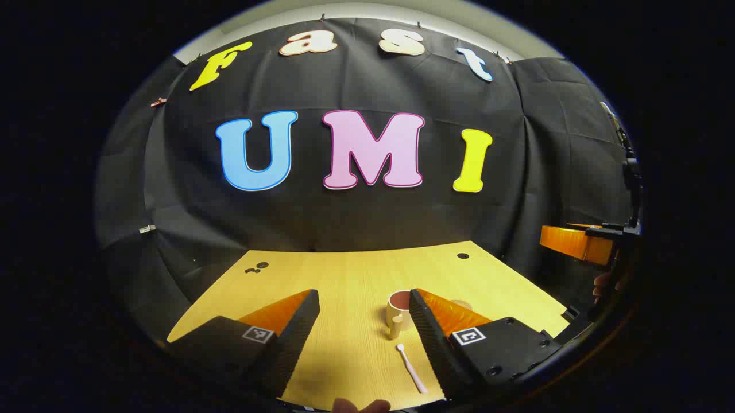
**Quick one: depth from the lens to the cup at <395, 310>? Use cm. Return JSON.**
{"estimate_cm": 31.0}

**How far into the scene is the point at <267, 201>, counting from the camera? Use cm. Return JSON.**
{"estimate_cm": 60.3}

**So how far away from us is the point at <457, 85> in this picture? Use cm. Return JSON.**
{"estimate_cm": 47.8}

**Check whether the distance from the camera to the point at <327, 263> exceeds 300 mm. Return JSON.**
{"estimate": true}

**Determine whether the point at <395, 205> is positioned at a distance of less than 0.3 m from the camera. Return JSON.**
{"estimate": false}

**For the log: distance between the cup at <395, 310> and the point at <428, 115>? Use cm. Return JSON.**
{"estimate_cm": 66.5}

